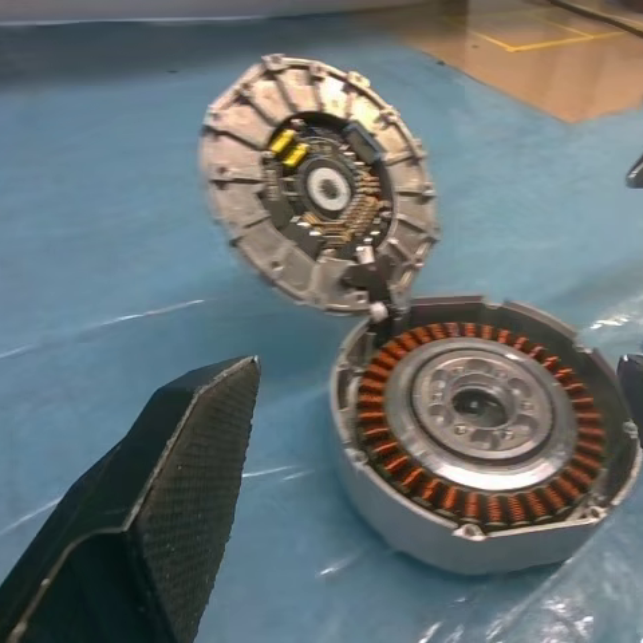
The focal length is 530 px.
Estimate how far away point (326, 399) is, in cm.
19.1
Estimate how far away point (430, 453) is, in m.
0.148
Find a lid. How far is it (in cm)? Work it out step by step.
Pixel: (320, 188)
Endpoints: (229, 88), (411, 282)
Size in the image = sqrt((411 - 229)^2 + (282 - 88)^2) = 266 px
Actual size ≈ 8.8 cm
Distance from the camera = focal length * actual size / size in the image = 530 * 8.8 / 266 = 17.5 cm
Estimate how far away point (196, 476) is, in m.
0.073
